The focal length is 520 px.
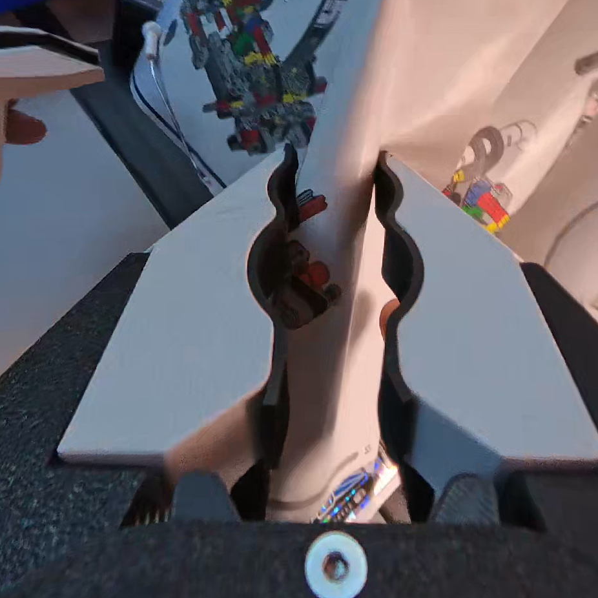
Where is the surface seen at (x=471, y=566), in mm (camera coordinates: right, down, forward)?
(17, 24, 54)

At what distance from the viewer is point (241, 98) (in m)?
0.233

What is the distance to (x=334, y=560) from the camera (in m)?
0.058

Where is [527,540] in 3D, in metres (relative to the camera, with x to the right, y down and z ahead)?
(0.023, 0.023, 0.056)

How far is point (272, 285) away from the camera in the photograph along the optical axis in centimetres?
10.9

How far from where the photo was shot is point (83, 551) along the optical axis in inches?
2.31

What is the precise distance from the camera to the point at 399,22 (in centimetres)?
11.0

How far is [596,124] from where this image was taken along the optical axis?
0.179 meters

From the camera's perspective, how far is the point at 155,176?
445mm

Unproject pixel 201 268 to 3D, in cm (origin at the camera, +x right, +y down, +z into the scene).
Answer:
(-1.6, -0.7, 9.4)

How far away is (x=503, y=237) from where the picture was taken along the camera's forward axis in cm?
20.3

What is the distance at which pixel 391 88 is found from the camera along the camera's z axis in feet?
0.382
